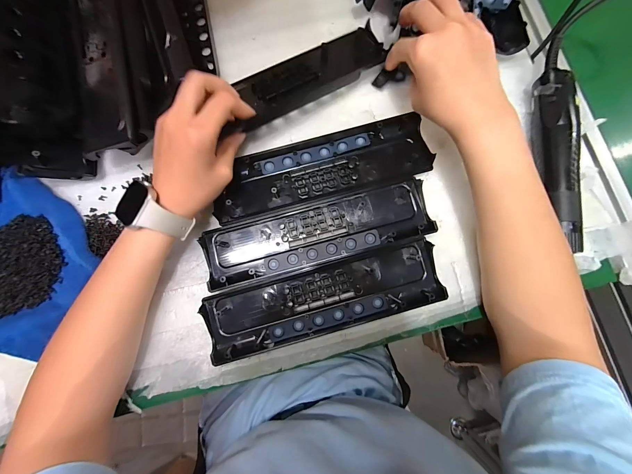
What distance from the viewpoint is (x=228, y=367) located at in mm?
294

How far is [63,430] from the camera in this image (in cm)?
22.5

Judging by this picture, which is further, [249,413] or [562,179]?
[249,413]

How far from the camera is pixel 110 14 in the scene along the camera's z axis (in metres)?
0.269

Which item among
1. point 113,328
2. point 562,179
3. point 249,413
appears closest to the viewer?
point 113,328

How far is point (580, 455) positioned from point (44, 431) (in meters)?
0.389

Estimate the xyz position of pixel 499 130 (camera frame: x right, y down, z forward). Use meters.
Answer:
(0.152, -0.088, 0.225)

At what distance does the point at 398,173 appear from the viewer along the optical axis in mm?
311

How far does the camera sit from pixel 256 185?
1.033 feet

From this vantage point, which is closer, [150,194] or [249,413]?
[150,194]

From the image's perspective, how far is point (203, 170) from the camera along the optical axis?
243 millimetres

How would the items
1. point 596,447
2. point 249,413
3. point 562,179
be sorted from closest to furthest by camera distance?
point 596,447 → point 562,179 → point 249,413

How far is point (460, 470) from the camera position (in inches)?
7.74

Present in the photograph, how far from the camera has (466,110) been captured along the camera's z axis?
0.758ft

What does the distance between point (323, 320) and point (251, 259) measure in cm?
10.3

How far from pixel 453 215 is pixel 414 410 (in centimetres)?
95.2

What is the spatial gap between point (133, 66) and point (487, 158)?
0.348m

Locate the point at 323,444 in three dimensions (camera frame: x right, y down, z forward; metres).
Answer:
(0.007, 0.183, 0.241)

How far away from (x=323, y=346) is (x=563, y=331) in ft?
0.717

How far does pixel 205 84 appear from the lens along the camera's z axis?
240 mm

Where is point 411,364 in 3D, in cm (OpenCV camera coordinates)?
(36.3, 48.3, 103.5)

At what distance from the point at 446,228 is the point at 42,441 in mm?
412

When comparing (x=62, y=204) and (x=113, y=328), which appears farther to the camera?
(x=62, y=204)
